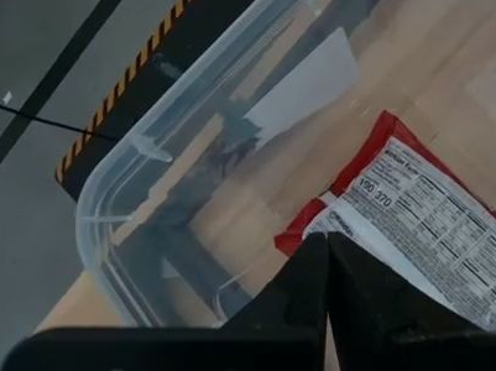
The horizontal offset in the image from the tool tip to the red packet at (x=454, y=249) is 8.4 cm to the right.
Measured along the approach axis, the fingertips are short of the red packet at (x=454, y=249) by 11.4 cm.
